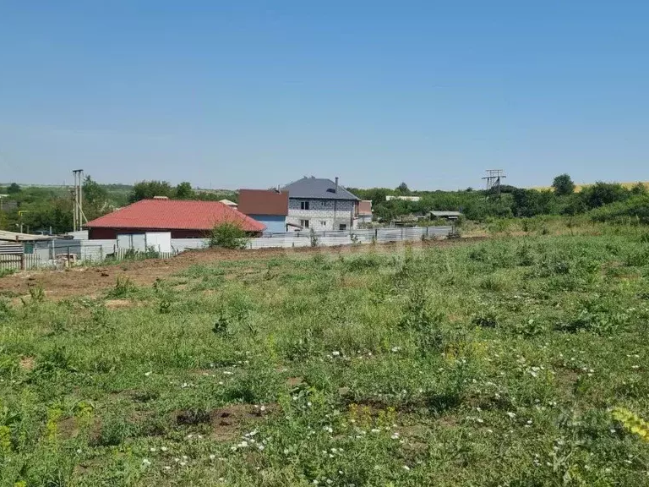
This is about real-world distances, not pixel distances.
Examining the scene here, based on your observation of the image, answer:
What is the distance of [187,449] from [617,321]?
6856 mm

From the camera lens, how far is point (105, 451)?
5.01 metres

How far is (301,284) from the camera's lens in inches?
594

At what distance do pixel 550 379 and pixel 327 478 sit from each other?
10.0 feet

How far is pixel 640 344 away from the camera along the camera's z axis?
7711mm

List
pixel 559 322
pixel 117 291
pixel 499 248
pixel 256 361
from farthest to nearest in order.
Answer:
pixel 499 248, pixel 117 291, pixel 559 322, pixel 256 361

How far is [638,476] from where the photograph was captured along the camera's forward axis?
4012mm

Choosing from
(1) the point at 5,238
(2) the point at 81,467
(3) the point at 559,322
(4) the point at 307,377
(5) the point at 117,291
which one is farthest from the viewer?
(1) the point at 5,238

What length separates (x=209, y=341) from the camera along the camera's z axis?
9.04 meters

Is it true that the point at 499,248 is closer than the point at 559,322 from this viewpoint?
No

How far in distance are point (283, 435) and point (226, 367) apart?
9.27 feet

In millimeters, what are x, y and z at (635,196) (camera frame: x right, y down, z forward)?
(26652, -4024, 49438)

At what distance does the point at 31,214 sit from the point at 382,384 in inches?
3094

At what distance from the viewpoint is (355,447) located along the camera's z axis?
15.7ft

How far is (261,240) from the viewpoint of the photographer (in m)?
35.7

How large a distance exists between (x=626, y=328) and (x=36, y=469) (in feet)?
26.2

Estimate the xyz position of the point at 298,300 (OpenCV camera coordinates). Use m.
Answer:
(-0.53, 1.19, 12.38)

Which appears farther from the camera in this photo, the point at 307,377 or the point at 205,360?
the point at 205,360

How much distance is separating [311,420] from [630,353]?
4388 millimetres

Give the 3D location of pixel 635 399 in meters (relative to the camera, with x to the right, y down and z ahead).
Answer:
(3.02, 1.51, 5.59)

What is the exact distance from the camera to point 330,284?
14.6m

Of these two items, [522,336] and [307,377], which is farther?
[522,336]

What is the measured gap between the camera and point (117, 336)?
31.5 feet
